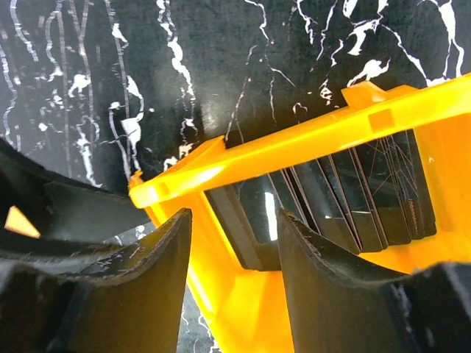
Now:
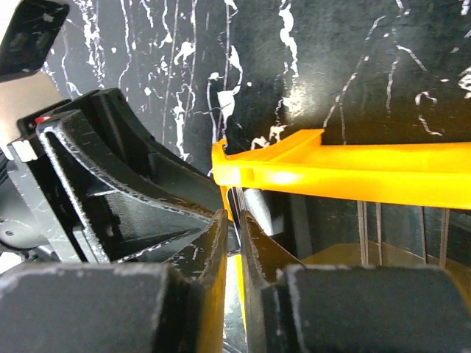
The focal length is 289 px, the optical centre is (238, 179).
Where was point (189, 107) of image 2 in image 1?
[94, 138]
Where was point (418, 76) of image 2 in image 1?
[290, 91]
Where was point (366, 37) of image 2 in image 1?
[245, 62]
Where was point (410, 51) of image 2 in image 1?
[281, 72]
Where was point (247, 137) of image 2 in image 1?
[159, 159]
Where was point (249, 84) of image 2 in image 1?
[152, 109]
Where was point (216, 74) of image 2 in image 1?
[117, 103]
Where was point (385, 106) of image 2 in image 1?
[271, 117]
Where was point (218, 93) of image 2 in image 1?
[122, 121]
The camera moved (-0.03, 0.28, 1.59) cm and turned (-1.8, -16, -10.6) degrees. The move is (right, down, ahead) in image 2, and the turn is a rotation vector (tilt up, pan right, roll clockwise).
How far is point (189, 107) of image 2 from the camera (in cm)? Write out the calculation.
In image 1: (94, 138)
Lens distortion: small
With the camera's turn undone = (94, 138) rotated by (1.8, 16, 10.6) degrees = (193, 116)
Shift in y = 116 - 107 = 9 px, too small to triangulate
Depth ~ 22.0 cm
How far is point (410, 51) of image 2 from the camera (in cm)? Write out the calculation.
In image 1: (281, 72)
Lens distortion: small
With the camera's turn undone = (281, 72) rotated by (1.8, 16, 10.6) degrees = (393, 69)
Shift in y = 69 - 51 = 18 px
Pixels from centre = 69 - 179 = -110 px
Depth = (focal length * move down - pixels from centre * move ahead) / shift = (289 * 0.28 - (-110) * 1.59) / 18 = (80.92 - (-174.9)) / 18 = 255.82 / 18 = 14.2 cm
